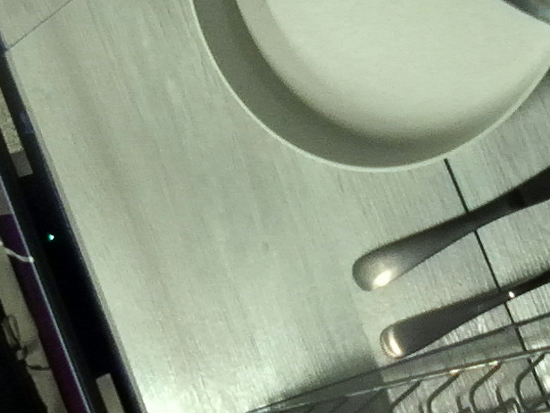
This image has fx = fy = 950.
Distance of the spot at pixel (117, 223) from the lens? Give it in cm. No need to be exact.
69 centimetres
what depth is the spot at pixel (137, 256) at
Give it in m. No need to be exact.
0.68 metres
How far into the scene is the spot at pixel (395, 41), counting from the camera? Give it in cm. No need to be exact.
52 centimetres
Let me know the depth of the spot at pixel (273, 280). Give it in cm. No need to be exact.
61 centimetres
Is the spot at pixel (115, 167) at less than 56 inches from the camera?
Yep
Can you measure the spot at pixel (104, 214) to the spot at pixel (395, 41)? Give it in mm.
268 millimetres
